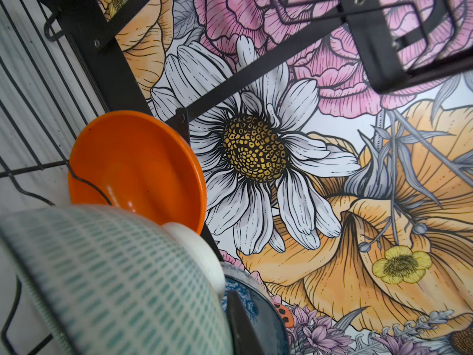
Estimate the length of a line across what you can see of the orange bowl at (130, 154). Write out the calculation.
Real size ≈ 10.1 cm
Opposite edges: (77, 138), (206, 191)
Size in the image = √((206 − 77)² + (191 − 138)²) = 139 px
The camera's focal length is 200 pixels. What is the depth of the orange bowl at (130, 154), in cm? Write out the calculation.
Depth = focal length × real size ÷ size in the image = 200 × 10.1 ÷ 139 = 14.5 cm
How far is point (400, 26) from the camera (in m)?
0.21
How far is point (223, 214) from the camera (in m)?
0.34
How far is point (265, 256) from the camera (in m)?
0.34
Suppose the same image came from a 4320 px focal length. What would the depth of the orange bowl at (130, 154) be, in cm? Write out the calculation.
Depth = focal length × real size ÷ size in the image = 4320 × 10.1 ÷ 139 = 313.9 cm
